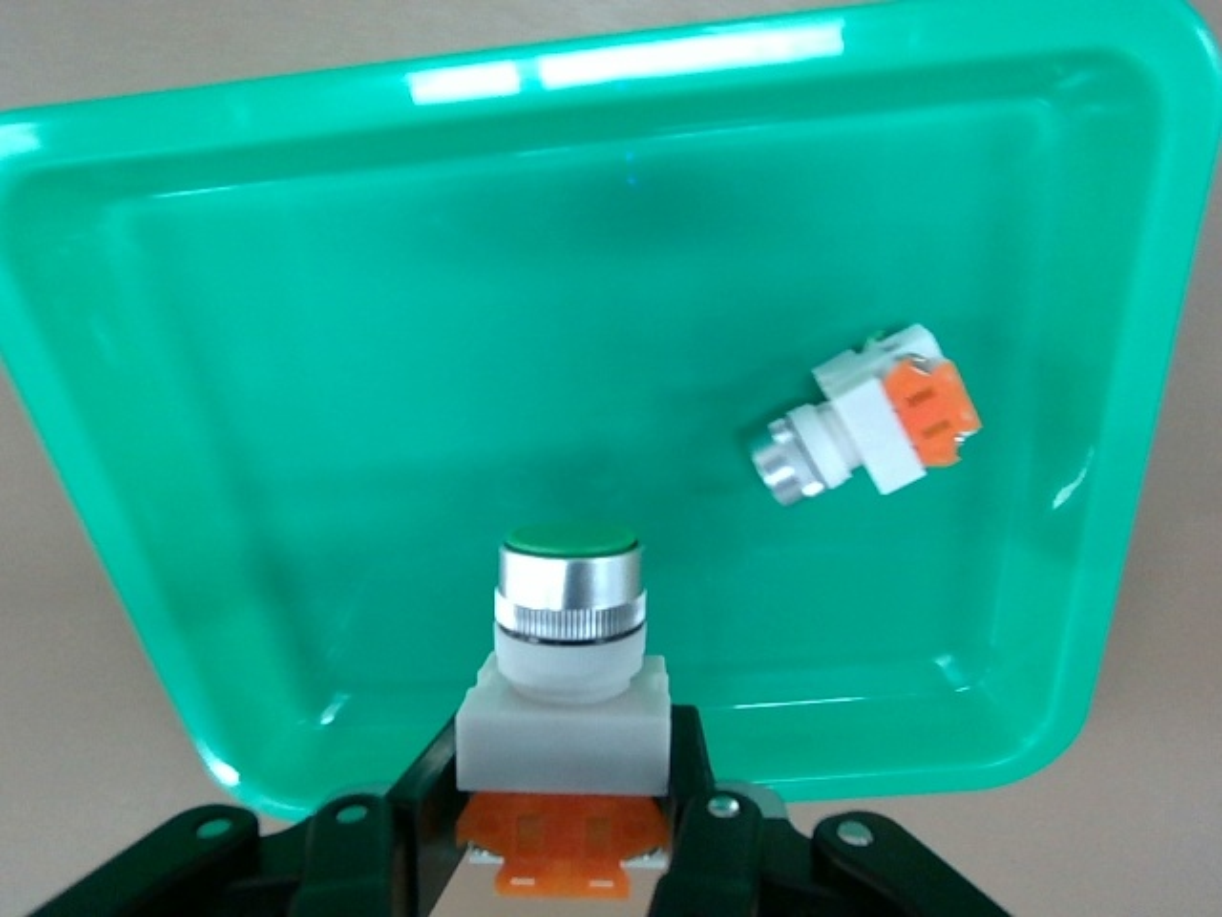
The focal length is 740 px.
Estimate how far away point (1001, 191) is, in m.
0.21
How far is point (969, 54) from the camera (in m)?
0.17
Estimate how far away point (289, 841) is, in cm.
11.3
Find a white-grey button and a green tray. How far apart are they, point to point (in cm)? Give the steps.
White-grey button: at (568, 660), depth ≈ 12.7 cm
Green tray: at (289, 383), depth ≈ 24.5 cm
Difference in the image plane ≈ 11.8 cm
Depth difference = 24.5 − 12.7 = 11.8 cm
Straight-line distance = √(difference in the image plane² + depth difference²) = √(11.8² + 11.8²) = 16.7 cm
